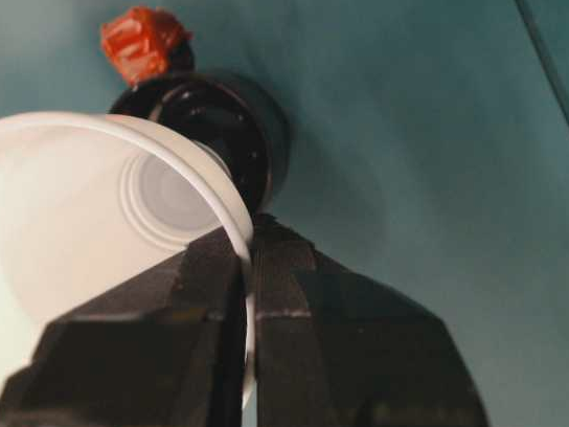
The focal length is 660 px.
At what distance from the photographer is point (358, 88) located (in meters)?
0.305

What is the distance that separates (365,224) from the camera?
318mm

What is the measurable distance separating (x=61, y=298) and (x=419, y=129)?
199 millimetres

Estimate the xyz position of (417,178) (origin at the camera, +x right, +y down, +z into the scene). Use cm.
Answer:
(6.3, -1.6, 30.9)

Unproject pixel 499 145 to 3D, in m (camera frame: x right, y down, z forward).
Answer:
(0.098, -0.031, 0.300)

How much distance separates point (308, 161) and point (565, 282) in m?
0.135

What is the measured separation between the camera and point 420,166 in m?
0.307

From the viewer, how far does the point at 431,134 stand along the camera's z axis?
30.4 cm

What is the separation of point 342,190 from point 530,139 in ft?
0.292

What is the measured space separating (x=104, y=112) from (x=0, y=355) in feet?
0.676

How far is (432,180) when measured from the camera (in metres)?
0.308

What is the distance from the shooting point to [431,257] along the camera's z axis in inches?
12.44

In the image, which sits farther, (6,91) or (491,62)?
(6,91)

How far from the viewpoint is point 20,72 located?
12.97 inches

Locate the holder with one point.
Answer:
(241,129)

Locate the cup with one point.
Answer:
[54, 239]

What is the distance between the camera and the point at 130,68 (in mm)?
203
